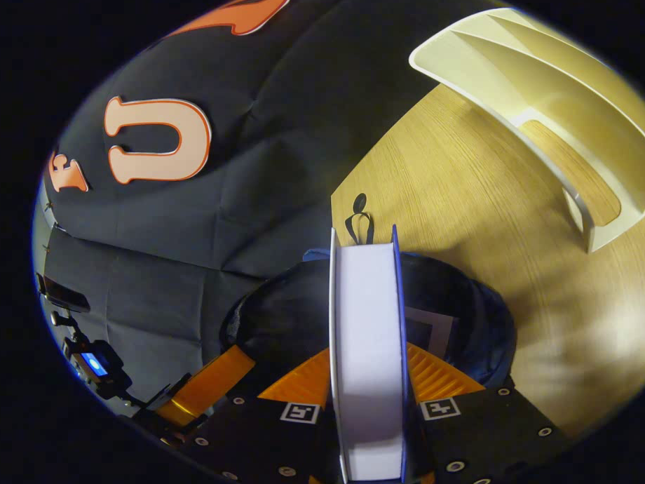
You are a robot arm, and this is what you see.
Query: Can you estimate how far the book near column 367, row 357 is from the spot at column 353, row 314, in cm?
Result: 2.9
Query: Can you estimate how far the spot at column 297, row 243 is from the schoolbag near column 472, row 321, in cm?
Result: 69.8
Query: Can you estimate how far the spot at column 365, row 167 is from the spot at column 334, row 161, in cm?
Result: 8.5
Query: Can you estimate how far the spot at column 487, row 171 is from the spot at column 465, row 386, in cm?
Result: 31.1
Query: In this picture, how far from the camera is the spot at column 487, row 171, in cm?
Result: 24.2
